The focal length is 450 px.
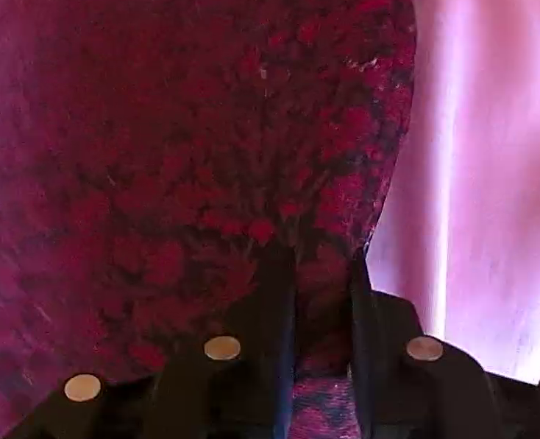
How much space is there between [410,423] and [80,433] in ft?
0.18

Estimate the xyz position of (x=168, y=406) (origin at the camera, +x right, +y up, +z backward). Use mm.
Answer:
(-18, -33, -73)

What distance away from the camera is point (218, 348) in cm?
8.8

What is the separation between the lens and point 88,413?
7.2 centimetres

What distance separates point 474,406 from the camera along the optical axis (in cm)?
6.6

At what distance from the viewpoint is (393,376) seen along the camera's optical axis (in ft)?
0.26

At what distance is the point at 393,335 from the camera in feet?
0.29

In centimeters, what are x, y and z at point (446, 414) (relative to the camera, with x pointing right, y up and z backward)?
(2.8, -3.3, -6.6)

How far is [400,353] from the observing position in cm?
8.4

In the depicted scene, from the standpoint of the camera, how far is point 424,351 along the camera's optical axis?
82 millimetres

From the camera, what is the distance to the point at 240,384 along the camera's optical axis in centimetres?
8.3

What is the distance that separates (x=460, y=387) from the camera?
7.2 cm

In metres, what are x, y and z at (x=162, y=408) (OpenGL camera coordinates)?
(-0.019, -0.033, -0.073)
